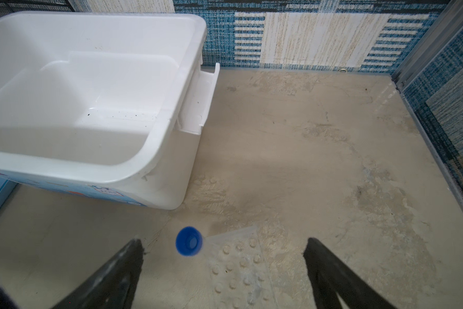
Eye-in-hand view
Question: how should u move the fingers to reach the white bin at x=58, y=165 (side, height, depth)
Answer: The move is 0.12 meters to the left, 0.02 meters up and 0.05 meters forward.

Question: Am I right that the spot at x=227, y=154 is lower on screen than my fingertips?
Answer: No.

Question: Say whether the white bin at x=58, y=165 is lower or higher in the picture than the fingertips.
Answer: The white bin at x=58, y=165 is higher in the picture.

